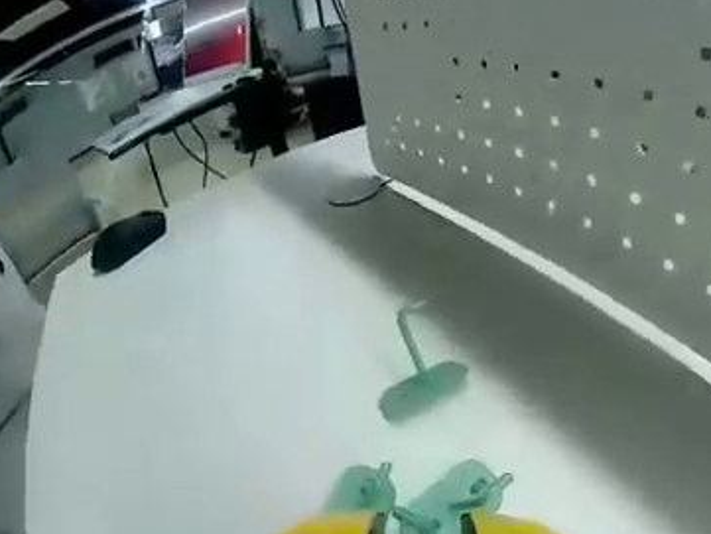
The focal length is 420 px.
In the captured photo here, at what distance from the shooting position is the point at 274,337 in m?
0.25

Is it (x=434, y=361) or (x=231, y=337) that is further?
(x=231, y=337)

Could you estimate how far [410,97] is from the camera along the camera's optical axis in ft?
0.97

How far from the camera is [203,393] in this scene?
0.23 metres

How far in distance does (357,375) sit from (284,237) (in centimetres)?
17.4

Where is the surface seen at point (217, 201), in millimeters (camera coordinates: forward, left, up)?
(470, 163, 78)

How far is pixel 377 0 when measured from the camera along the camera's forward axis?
27.3 centimetres

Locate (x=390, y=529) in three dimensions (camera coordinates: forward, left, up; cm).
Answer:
(13.9, -1.1, -10.2)

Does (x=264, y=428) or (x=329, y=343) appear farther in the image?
(x=329, y=343)

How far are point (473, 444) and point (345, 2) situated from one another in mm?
347

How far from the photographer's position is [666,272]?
0.524 feet

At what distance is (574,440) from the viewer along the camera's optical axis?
0.496 ft

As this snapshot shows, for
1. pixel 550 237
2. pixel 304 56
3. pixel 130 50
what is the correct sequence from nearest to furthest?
pixel 550 237
pixel 304 56
pixel 130 50

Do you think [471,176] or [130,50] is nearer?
[471,176]

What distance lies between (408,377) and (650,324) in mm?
141

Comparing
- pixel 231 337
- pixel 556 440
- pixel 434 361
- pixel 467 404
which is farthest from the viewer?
pixel 231 337

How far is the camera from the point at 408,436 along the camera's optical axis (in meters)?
0.17

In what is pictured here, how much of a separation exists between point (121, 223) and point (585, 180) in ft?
1.50

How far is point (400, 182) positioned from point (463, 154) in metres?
0.10

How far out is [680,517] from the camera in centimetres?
10.5

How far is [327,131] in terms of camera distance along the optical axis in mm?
2615

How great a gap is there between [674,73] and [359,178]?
33.0 centimetres

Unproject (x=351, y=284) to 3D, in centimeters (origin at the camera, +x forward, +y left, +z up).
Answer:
(27.8, 0.3, -1.2)
